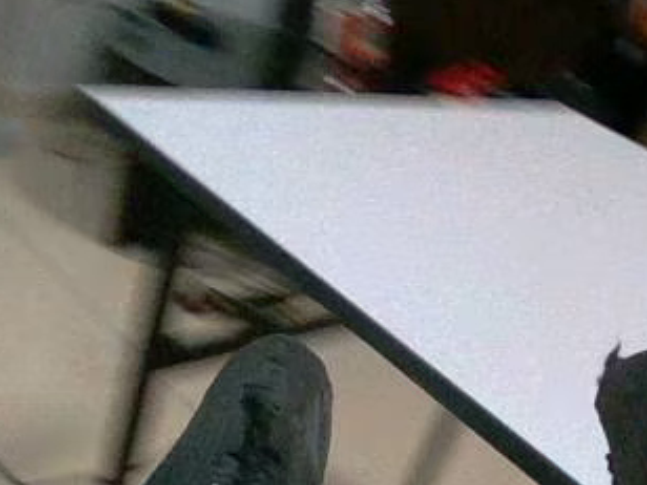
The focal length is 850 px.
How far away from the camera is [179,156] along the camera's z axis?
1.936 feet

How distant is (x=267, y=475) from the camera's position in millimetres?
69

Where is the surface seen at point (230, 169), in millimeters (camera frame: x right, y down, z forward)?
(-62, -49, 592)

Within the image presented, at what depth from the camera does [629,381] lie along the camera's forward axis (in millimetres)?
87

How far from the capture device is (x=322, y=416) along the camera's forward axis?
93mm

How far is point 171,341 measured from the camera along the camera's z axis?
69.3 cm

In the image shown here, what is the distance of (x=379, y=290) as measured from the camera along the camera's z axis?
496 mm

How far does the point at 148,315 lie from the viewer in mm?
682

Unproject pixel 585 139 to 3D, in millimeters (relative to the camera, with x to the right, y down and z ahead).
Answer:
(274, -107, 880)

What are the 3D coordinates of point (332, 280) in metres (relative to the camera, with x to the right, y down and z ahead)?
(0.006, 0.022, 0.495)

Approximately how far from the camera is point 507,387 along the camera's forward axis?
1.429ft

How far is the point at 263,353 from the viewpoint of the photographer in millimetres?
92

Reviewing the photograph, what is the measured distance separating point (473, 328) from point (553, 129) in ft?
1.515
